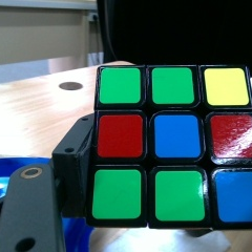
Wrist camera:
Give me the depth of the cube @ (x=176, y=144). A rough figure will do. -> 8 centimetres
